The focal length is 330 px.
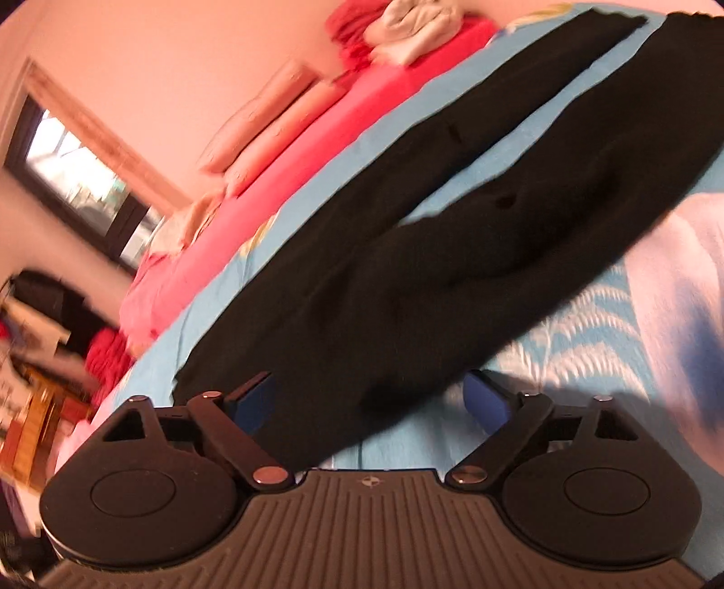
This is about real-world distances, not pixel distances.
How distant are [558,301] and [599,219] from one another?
0.047m

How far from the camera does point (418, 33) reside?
0.669 metres

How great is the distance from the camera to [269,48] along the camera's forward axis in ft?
3.741

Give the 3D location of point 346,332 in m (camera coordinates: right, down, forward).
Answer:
(-0.012, 0.023, 0.197)

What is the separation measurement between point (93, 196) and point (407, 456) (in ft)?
8.659

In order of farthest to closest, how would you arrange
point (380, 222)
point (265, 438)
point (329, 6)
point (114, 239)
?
1. point (114, 239)
2. point (329, 6)
3. point (380, 222)
4. point (265, 438)

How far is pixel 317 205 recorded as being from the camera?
0.411 metres

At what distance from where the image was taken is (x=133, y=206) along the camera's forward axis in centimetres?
168.0

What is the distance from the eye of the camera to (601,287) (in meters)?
0.127

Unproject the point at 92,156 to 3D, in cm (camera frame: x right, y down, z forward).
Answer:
(-146.2, -72.2, 124.7)

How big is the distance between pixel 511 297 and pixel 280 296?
223mm

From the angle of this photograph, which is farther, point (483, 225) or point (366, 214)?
point (366, 214)

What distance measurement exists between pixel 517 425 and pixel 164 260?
1.519 meters

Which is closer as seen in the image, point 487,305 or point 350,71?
point 487,305

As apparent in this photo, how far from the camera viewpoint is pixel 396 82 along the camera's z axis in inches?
29.48

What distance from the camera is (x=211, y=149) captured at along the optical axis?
929 mm

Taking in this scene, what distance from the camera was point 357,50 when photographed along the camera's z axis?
1.010 m

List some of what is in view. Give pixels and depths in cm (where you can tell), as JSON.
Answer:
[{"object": "pants", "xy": [430, 253], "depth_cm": 17.4}, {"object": "window", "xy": [76, 177]}]
